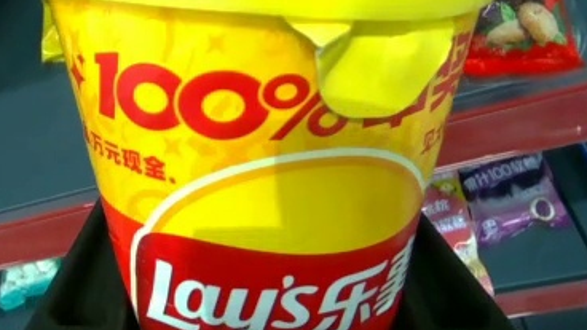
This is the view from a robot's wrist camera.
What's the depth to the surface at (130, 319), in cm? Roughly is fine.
Roughly 7 centimetres.

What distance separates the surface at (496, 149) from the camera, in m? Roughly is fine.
Depth: 0.32 metres.

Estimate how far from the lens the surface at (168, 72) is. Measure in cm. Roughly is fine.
5 centimetres.

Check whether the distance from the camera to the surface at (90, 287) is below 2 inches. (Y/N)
N

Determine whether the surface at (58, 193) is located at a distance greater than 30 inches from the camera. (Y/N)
N

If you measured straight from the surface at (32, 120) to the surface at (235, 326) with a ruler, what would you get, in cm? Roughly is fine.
Roughly 38 centimetres.

